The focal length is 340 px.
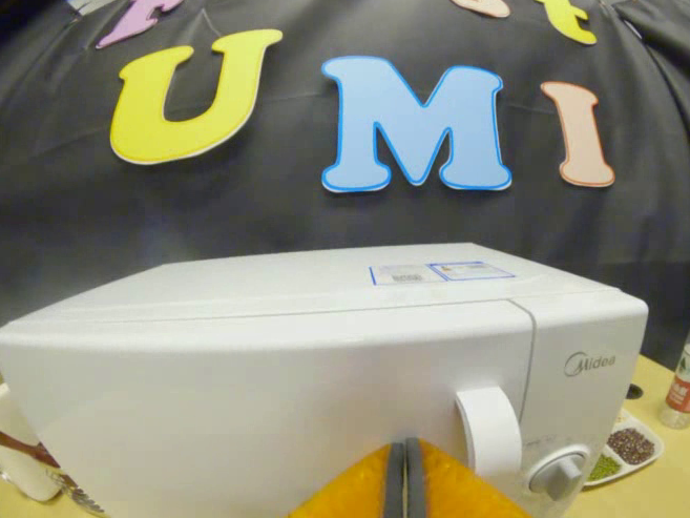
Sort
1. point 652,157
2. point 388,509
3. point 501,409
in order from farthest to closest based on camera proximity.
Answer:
point 652,157 > point 501,409 > point 388,509

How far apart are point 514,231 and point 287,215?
43.4 centimetres

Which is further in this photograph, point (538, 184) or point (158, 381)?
point (538, 184)

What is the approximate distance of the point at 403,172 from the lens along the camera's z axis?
605mm

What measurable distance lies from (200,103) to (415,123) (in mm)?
423

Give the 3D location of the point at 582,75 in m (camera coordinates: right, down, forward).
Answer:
(0.578, -0.591, 0.592)

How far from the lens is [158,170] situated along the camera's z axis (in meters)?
0.546

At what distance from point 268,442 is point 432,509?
8.4cm

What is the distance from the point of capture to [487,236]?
603 millimetres

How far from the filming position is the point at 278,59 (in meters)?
0.553

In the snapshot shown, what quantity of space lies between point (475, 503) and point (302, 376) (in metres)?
0.084

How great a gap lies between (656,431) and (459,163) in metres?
0.630

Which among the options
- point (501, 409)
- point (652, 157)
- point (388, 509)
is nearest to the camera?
point (388, 509)

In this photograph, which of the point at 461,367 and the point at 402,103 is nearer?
the point at 461,367

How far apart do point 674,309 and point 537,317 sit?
88.6 cm

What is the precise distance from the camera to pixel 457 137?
0.600 m

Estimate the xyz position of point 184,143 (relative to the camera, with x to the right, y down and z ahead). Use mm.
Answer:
(-307, -252, 548)

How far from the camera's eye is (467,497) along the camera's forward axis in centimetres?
7.6

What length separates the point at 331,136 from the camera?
587 millimetres

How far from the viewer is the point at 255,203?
58.9cm

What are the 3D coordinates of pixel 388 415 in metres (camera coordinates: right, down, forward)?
(0.016, 0.074, 0.125)

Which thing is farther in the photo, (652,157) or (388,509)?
(652,157)

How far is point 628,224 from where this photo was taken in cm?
57.5
